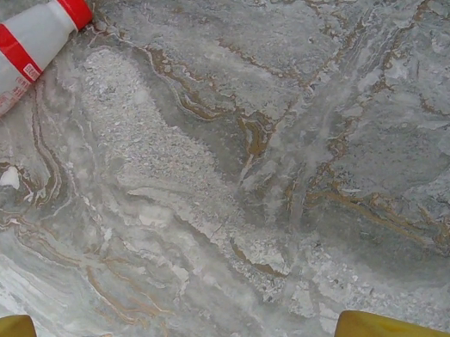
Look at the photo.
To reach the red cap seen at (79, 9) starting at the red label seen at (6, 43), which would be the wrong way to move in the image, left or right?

Left

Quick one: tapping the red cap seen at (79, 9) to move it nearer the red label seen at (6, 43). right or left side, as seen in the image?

Right

